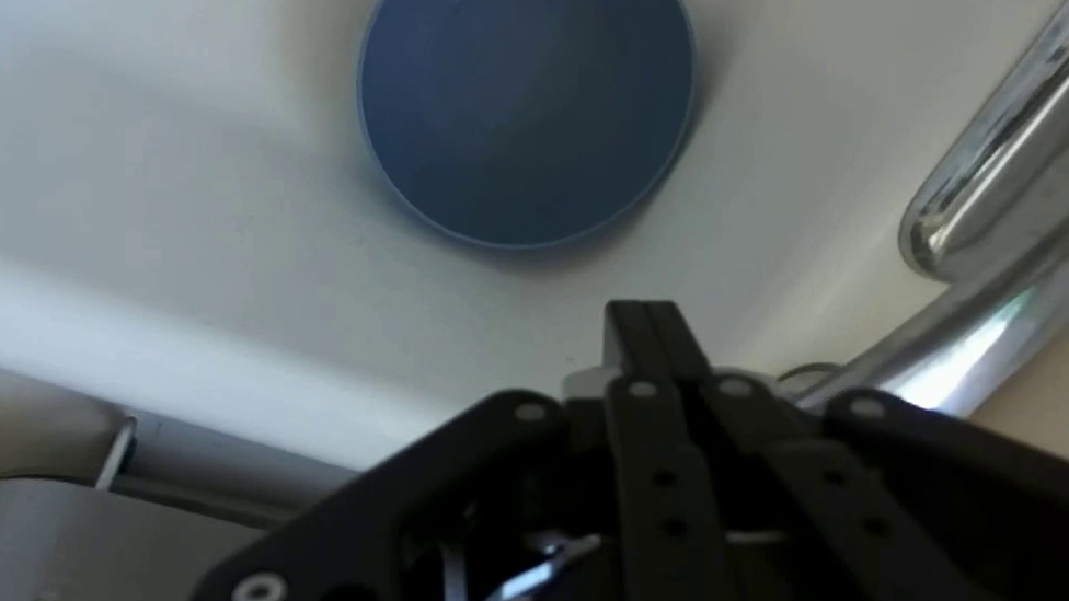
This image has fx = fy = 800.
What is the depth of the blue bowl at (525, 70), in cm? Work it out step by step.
Physical size ≈ 16.9 cm
Opposite edges: (358, 77), (692, 77)
Size in pixels = 692 − 358 = 334 px
Distance = focal length × physical size ÷ size in pixels = 800 × 16.9 ÷ 334 = 40.5 cm
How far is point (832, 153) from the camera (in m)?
0.358
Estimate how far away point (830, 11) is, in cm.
38.0
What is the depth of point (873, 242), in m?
0.335
